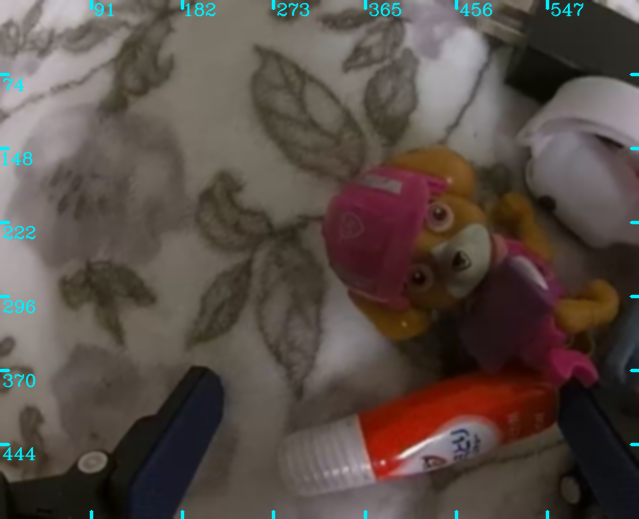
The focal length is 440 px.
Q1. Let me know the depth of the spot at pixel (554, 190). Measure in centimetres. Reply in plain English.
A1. Depth: 11.5 cm.

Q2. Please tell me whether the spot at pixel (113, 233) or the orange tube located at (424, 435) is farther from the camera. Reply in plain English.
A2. The spot at pixel (113, 233) is deeper.

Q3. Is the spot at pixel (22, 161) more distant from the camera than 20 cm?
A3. No.

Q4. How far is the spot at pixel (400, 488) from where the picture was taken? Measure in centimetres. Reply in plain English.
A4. Close to 11.2 cm.

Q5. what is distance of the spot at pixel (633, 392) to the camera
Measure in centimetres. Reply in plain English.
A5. That's 9.0 cm.

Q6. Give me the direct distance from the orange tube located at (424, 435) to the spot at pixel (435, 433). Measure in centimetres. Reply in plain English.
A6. I'd say 0.3 cm.

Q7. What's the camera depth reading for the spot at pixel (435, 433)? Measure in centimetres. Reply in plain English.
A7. Estimated at 9.5 cm.

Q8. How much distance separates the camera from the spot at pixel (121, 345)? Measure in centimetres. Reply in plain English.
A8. About 12.0 cm from the camera.

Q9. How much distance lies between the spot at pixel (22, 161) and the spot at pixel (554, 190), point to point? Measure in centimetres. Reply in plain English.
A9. roughly 18.1 cm

